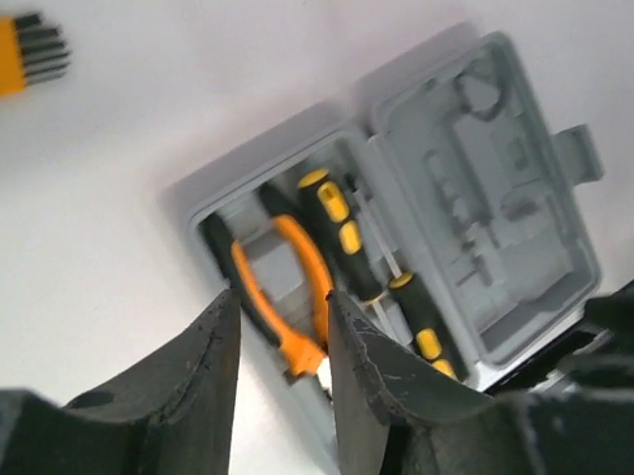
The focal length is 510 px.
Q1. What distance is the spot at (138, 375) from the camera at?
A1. The camera is 85 mm from the spot at (138, 375).

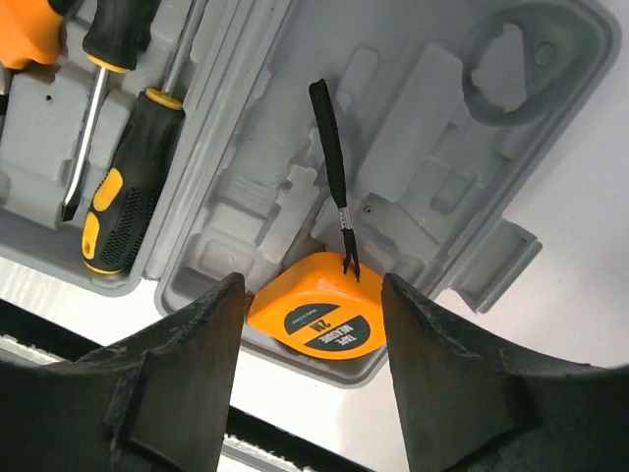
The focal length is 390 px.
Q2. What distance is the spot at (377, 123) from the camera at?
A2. The camera is 166 mm from the spot at (377, 123).

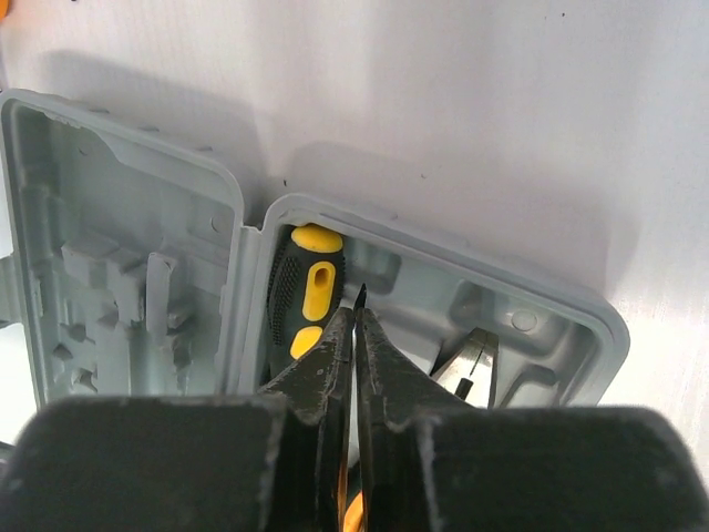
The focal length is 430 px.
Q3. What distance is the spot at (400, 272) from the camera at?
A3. The camera is 153 mm from the spot at (400, 272).

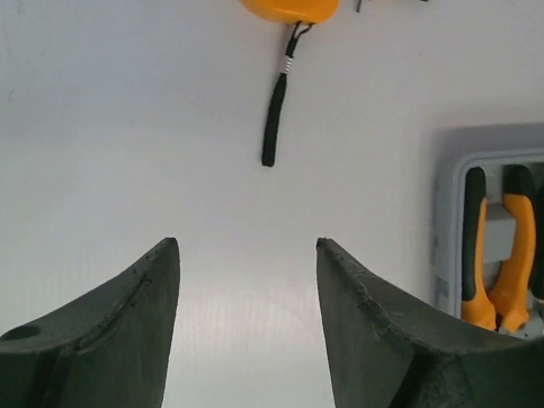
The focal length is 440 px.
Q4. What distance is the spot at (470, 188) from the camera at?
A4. The camera is 266 mm from the spot at (470, 188).

